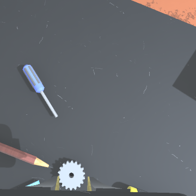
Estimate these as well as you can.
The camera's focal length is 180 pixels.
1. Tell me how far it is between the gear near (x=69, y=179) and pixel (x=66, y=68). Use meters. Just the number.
0.150
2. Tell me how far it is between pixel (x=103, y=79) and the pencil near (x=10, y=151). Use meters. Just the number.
0.160
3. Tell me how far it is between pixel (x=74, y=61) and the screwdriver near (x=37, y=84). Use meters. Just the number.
0.065
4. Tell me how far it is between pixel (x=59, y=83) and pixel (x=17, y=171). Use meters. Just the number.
0.133
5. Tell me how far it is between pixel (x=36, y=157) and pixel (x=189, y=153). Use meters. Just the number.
0.198
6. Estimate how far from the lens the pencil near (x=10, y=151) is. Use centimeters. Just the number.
22.1
